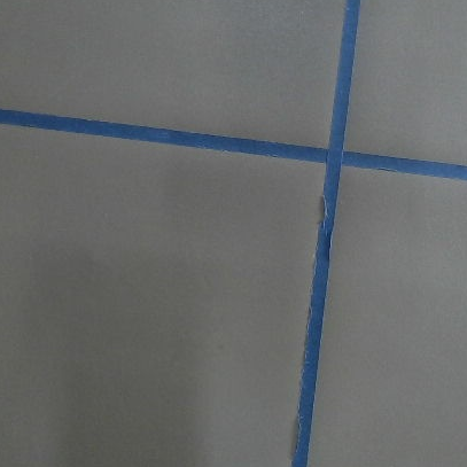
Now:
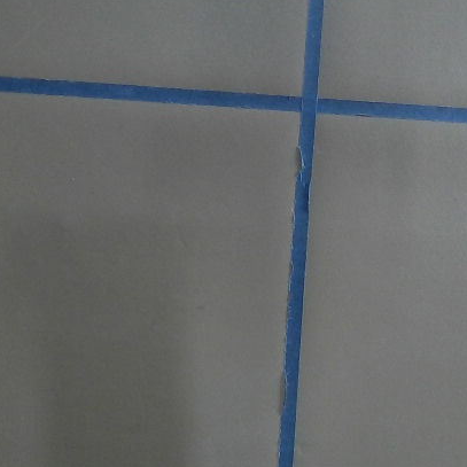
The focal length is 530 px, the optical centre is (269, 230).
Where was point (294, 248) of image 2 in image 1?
[313, 293]
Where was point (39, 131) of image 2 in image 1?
[76, 168]
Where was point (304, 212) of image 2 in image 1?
[325, 259]
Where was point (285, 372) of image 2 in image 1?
[298, 416]
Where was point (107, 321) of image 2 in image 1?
[127, 355]
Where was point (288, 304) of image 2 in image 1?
[305, 348]
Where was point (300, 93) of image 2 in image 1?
[326, 145]
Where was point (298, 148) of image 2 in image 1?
[323, 197]
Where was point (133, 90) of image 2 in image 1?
[169, 134]
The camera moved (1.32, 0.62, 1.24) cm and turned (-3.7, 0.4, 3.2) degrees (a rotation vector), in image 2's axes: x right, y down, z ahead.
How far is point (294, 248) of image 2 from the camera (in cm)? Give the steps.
Same point in image 1: (313, 293)
Lens distortion: small
Without the rotation = (313, 293) rotated by (3.7, -0.4, -3.2) degrees = (312, 256)
Shift in x = 312 - 294 = 18 px
Pixels from centre = 312 - 269 = 43 px
Depth = (focal length * move right - pixels from centre * move ahead) / shift = (530 * 1.32 - 43 * 1.24) / 18 = (699.6 - 53.32) / 18 = 646.28 / 18 = 35.9 cm
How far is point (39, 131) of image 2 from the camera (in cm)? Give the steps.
Same point in image 1: (76, 168)
Lens distortion: small
Without the rotation = (76, 168) rotated by (3.7, -0.4, -3.2) degrees = (66, 144)
Shift in x = 66 - 39 = 27 px
Pixels from centre = 66 - 269 = -203 px
Depth = (focal length * move right - pixels from centre * move ahead) / shift = (530 * 1.32 - (-203) * 1.24) / 27 = (699.6 - (-251.72)) / 27 = 951.32 / 27 = 35.2 cm
